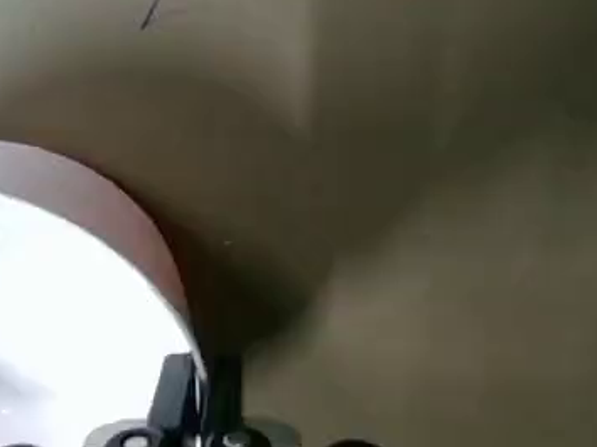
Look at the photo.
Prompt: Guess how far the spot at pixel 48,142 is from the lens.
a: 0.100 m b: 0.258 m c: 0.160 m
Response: c

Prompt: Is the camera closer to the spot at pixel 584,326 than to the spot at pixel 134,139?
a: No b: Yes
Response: a

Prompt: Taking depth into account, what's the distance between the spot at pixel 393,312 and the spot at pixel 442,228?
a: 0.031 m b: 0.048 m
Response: a

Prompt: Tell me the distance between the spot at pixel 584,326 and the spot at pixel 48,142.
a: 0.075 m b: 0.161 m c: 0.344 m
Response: b

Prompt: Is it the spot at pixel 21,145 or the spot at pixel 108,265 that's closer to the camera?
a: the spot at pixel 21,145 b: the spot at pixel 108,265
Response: a

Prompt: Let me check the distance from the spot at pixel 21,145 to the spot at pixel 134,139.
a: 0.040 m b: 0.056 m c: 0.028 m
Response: c

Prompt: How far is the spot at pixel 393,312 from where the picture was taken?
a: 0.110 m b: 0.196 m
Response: b

